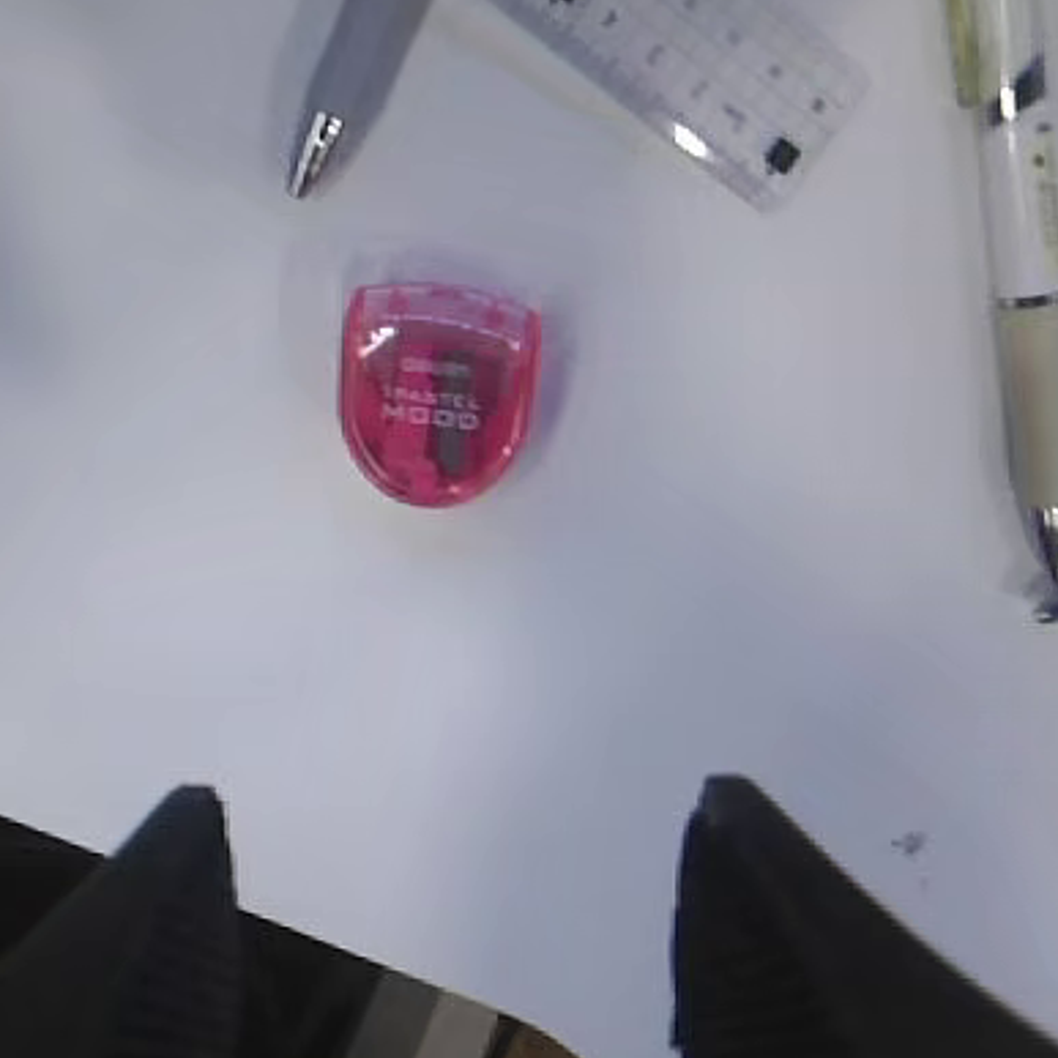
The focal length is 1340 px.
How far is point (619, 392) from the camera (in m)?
0.263
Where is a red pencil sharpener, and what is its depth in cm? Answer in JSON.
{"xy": [438, 378], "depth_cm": 24.6}
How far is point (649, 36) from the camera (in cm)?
24.3
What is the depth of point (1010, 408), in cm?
25.3
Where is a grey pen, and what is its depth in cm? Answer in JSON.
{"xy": [378, 28], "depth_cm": 24.2}
